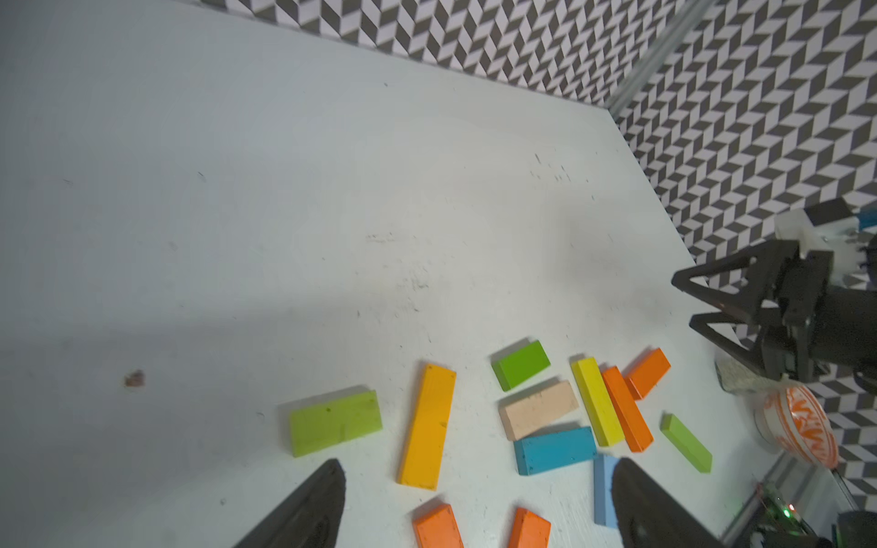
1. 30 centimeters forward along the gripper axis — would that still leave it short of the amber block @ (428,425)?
no
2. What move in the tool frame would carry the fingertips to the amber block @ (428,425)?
left by 1.1 inches, then down by 4.8 inches, then forward by 4.6 inches
